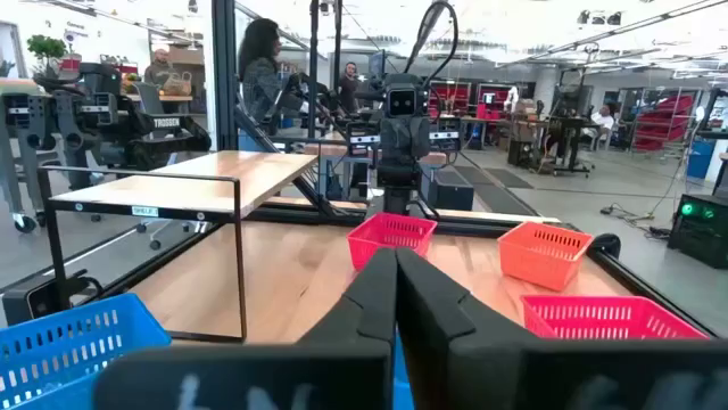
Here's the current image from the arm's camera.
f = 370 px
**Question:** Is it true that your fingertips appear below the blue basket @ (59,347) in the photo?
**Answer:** No

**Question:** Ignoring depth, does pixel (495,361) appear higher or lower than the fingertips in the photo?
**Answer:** Lower

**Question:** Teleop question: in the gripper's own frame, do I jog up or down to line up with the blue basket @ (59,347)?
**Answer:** Down

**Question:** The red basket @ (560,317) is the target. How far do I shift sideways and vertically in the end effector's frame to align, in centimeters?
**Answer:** Right by 21.4 centimeters; down by 21.0 centimeters

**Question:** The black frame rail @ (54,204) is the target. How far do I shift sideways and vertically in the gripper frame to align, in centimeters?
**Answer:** Left by 33.2 centimeters; down by 7.7 centimeters

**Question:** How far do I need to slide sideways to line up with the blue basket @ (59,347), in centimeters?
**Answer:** Left by 29.5 centimeters

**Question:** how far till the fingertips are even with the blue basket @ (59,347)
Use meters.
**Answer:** ~0.174 meters

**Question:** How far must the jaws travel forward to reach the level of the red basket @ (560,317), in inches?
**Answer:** ~9.7 inches

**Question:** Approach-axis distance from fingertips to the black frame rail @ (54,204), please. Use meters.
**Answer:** ~0.255 meters

